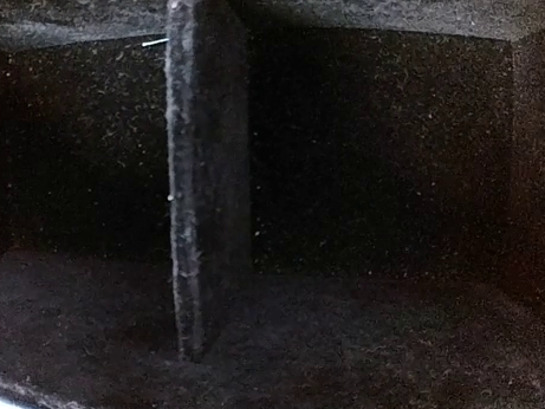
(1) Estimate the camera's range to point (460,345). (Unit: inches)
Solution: Approx. 3.1 in
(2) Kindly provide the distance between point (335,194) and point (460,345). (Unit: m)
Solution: Approx. 0.057 m
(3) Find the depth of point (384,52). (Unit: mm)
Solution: Approx. 110 mm
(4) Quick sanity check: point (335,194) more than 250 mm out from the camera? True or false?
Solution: False
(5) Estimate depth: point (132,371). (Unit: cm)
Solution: Approx. 6.7 cm
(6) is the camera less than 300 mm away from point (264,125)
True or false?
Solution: True
